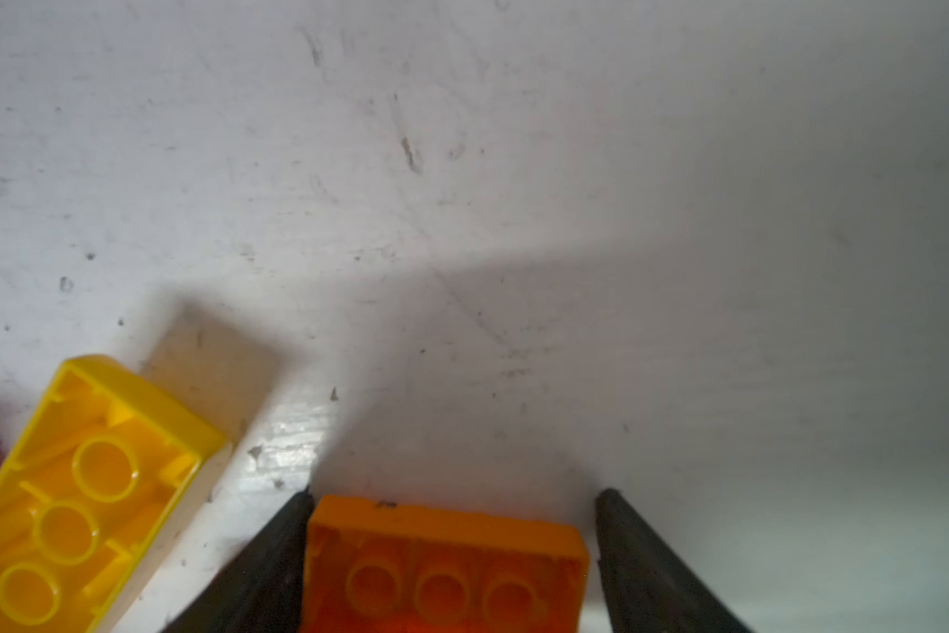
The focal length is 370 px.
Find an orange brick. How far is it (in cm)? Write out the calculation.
Pixel: (445, 567)
Edge pixels: (304, 563), (585, 584)
Span in the image = √((585 − 304)² + (584 − 563)²) = 282 px
Actual span ≈ 6.4 cm
Depth = focal length × actual span / span in the image = 370 × 6.4 / 282 = 8.4 cm
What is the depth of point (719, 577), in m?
0.099
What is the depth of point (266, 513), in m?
0.098
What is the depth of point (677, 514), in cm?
9.7
